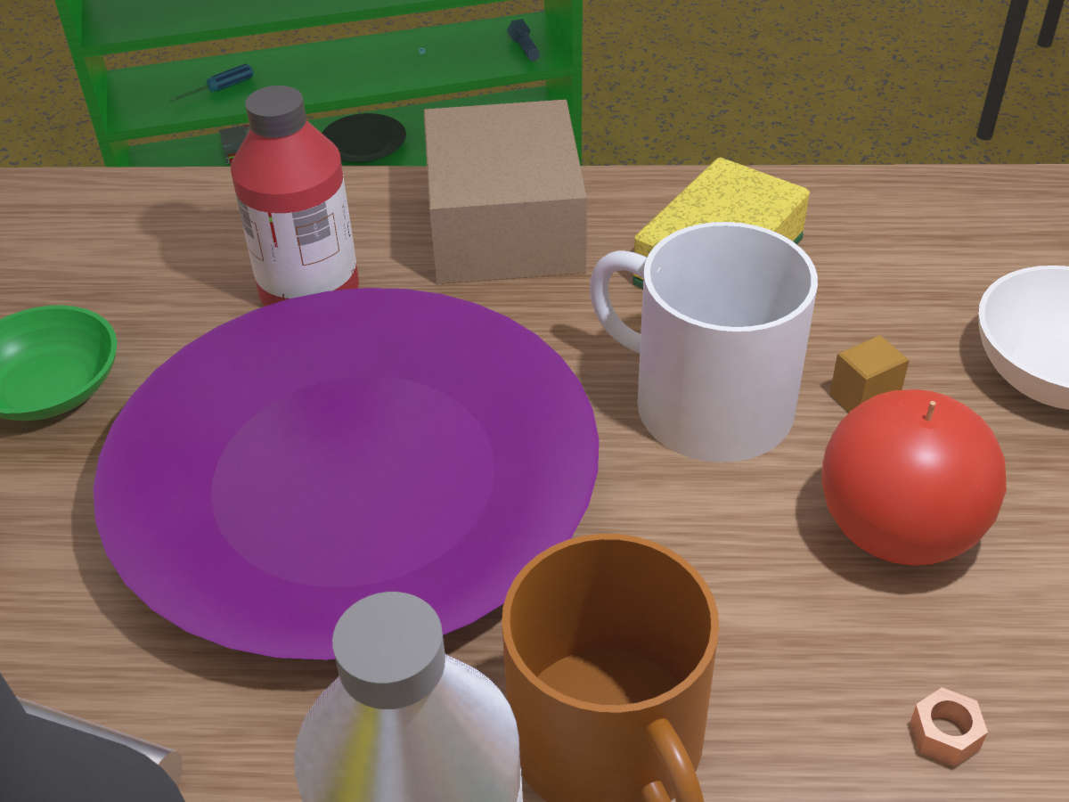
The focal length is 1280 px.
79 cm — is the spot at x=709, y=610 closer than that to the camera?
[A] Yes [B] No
[A] Yes
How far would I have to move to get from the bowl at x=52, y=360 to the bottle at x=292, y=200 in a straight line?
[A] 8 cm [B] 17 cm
[B] 17 cm
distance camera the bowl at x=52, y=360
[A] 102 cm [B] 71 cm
[B] 71 cm
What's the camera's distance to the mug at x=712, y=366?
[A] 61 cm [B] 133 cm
[A] 61 cm
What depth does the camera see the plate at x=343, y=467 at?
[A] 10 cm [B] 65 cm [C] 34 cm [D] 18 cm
[B] 65 cm
